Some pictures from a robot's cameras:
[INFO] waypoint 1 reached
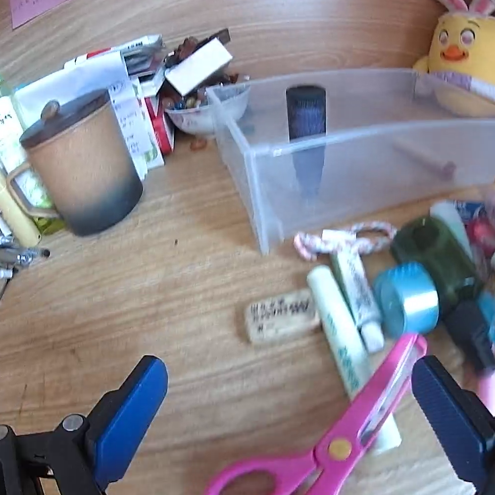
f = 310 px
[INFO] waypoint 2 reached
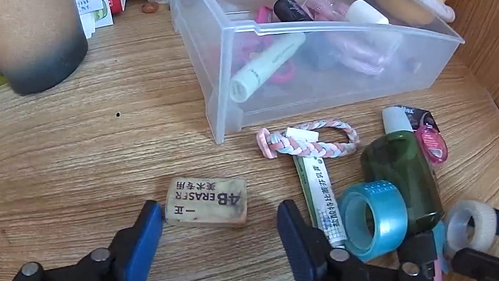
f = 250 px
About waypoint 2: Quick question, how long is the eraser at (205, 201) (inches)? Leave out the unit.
1.6
